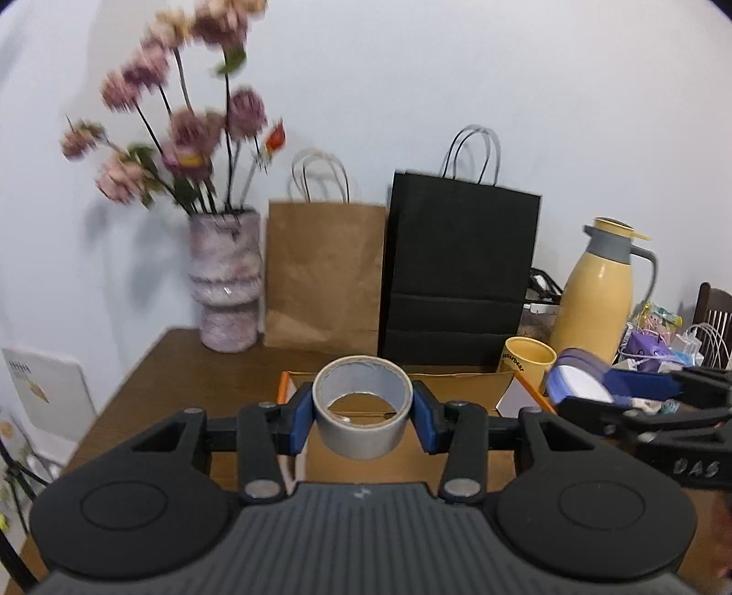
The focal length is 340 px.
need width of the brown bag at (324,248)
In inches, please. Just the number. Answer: 8.0
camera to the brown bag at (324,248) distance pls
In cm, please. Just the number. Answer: 56.7
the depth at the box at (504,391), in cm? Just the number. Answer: 46.6
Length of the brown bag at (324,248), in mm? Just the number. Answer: 351
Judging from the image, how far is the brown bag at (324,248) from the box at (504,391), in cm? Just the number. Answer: 36.8
